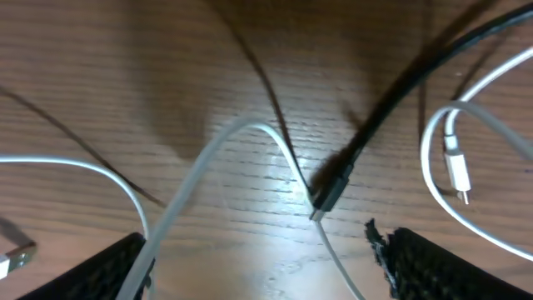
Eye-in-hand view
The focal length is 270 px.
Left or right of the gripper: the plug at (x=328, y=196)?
Right, that's it.
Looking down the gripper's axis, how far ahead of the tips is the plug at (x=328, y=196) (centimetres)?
Looks like 3.5 centimetres.
